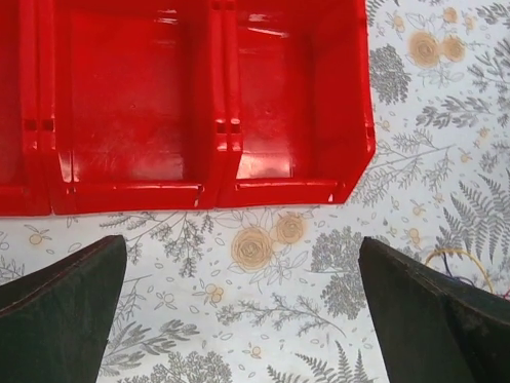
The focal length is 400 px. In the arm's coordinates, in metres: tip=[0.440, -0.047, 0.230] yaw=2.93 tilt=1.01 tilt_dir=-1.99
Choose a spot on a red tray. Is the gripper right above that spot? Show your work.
Red tray: pixel (123, 79)
Spot straight below the gripper: (168, 240)
Offset right in the picture ≈ -0.042 m
Offset up in the picture ≈ 0.135 m
Picture right, in the arm's axes = (cos(yaw), sin(yaw)) = (cos(2.93), sin(2.93)) = (-0.978, 0.210)
Picture up, in the arm's axes = (-sin(yaw), cos(yaw)) = (-0.210, -0.978)
Move = offset right × picture right + offset up × picture up = -0.042 × (-0.978, 0.210) + 0.135 × (-0.210, -0.978) = (0.013, -0.141) m
New position = tip + move = (0.440, -0.047) + (0.013, -0.141) = (0.453, -0.188) m
Distance to move = √(0.013² + (-0.141)²) = 0.142 m
Lined up (within 0.02 m)? 0.142 ≥ 0.02, so no
